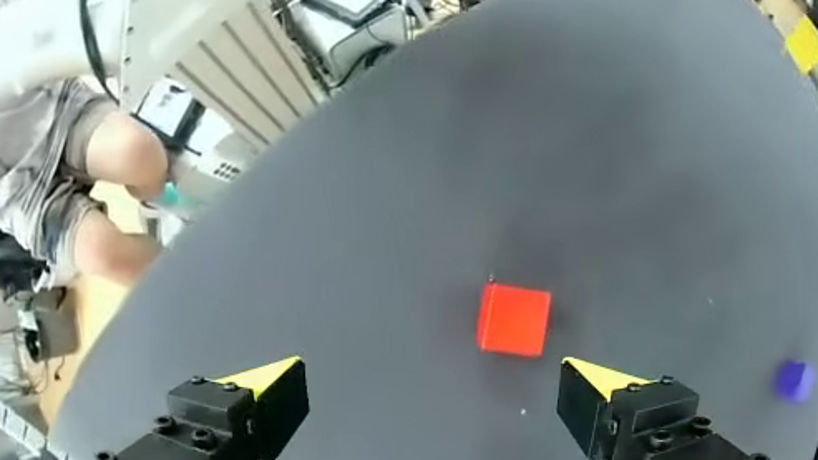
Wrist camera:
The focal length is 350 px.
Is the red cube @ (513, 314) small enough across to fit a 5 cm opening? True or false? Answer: True
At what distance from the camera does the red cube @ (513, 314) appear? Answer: 15.4 cm
